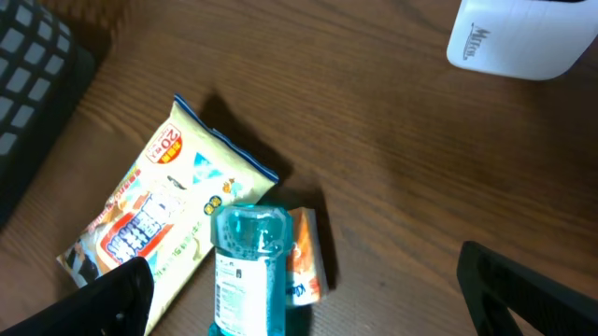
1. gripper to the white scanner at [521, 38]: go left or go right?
The white scanner at [521, 38] lies to the gripper's right.
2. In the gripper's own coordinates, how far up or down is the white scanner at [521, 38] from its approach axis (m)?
The up/down offset of the white scanner at [521, 38] from the tool axis, in the gripper's frame, is 0.065 m up.
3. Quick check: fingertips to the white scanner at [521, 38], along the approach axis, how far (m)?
The approach depth from the fingertips to the white scanner at [521, 38] is about 0.166 m.
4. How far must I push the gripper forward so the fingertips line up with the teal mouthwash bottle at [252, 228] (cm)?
Projected onto the approach axis, the distance from the fingertips to the teal mouthwash bottle at [252, 228] comes to 11.8 cm.
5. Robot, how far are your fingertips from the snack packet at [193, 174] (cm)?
Right now, the snack packet at [193, 174] is 20.5 cm from the gripper tips.
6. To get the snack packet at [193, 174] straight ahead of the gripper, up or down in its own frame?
In gripper coordinates, pointing straight at the snack packet at [193, 174] requires the gripper to move down.
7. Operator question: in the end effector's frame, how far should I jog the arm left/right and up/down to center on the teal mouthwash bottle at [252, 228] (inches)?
To center the teal mouthwash bottle at [252, 228] on the tool axis, the gripper moves 1.3 in to the left and 2.6 in down.
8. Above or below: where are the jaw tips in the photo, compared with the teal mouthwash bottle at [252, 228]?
In the photo, the jaw tips are below the teal mouthwash bottle at [252, 228].
